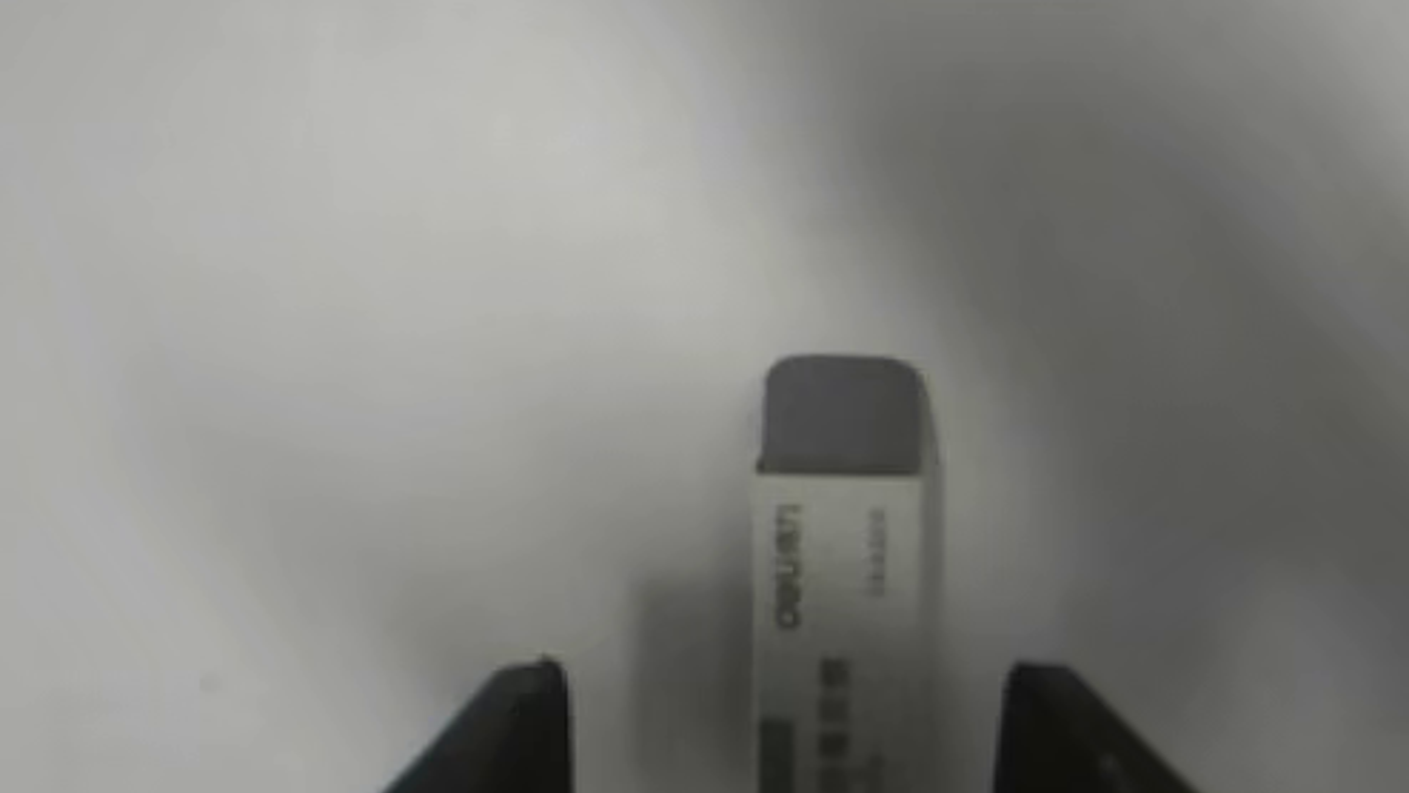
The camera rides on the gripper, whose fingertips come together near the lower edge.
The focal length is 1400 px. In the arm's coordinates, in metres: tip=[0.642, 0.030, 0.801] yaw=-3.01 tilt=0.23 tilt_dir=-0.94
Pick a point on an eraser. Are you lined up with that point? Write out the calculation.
Eraser: pixel (837, 717)
Where the gripper would land: (803, 708)
Error right in the image: about 0.003 m
Error up in the image: about 0.000 m
Image right, in the arm's axes = (cos(yaw), sin(yaw)) = (cos(-3.01), sin(-3.01)) = (-0.991, -0.131)
Image up, in the arm's axes = (-sin(yaw), cos(yaw)) = (0.131, -0.991)
Move = error right * image right + error up * image up = 0.003 * (-0.991, -0.131) + 0.000 * (0.131, -0.991) = (-0.003, 0.000) m
New position = tip + move = (0.642, 0.030) + (-0.003, 0.000) = (0.639, 0.030) m
Length of the move = sqrt((-0.003)^2 + 0.000^2) = 0.003 m
Lined up (within 0.02 m)? 0.003 < 0.02, so yes
